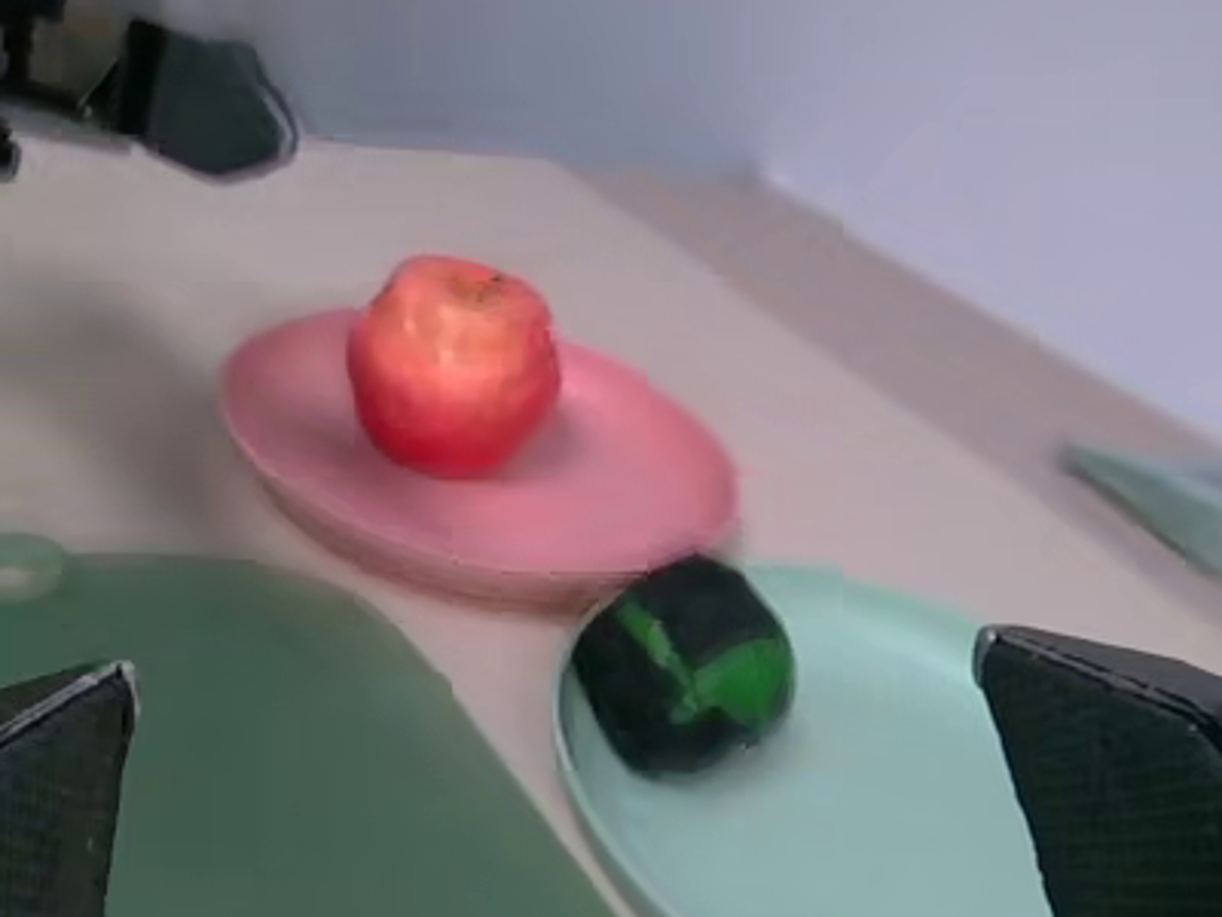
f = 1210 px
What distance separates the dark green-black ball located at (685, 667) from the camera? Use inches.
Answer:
It's about 12.6 inches away.
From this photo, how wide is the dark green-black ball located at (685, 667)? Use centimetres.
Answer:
roughly 5.6 centimetres
